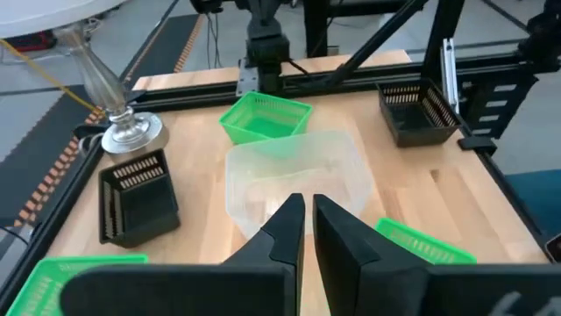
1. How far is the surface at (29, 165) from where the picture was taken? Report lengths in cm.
Roughly 193.2 cm from the viewpoint.
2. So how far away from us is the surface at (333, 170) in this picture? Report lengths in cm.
Around 50.5 cm.
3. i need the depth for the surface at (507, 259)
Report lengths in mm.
The camera is 367 mm from the surface at (507, 259).
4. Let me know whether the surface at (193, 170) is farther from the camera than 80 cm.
No.
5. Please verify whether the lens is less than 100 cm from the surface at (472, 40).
No.
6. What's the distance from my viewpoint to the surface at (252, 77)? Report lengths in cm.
69.8 cm or so.
